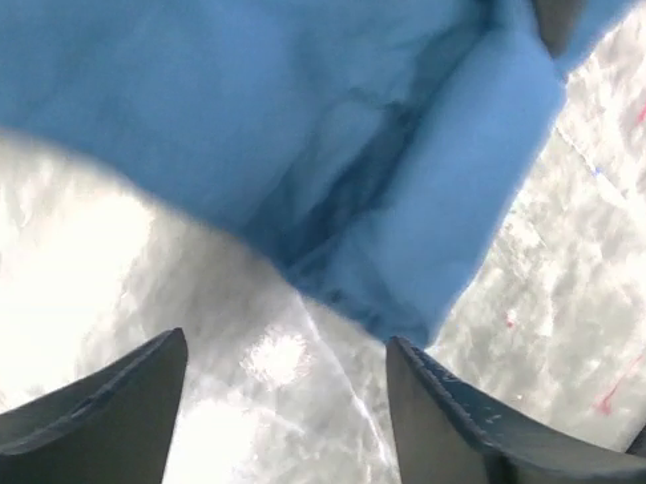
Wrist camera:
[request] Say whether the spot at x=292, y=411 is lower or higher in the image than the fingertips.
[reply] Lower
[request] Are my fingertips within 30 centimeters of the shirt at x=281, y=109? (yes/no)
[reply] Yes
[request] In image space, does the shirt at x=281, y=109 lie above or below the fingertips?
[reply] Above
